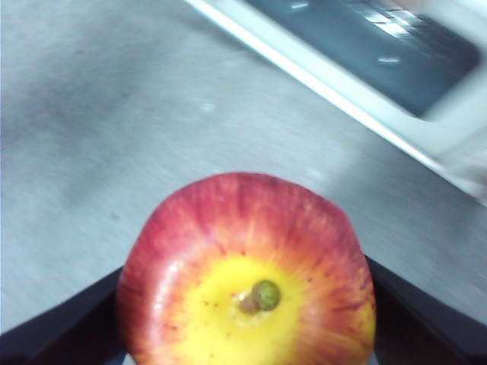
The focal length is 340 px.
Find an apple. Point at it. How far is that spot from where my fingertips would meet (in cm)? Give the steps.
Where the fingertips would meet: at (252, 263), depth ≈ 12.3 cm
Apple: at (247, 286), depth ≈ 7.7 cm
Ahead = object depth - fingertip depth = 7.7 - 12.3 = -4.6 cm
Right of the fingertips ≈ -0.1 cm
Down from the fingertips ≈ -0.6 cm
Total distance = sqrt(ahead^2 + right^2 + down^2) = sqrt((-4.6)^2 + (-0.1)^2 + (-0.6)^2) = 4.6 cm
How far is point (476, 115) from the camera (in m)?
0.208
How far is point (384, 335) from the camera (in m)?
0.096
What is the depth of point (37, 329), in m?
0.075
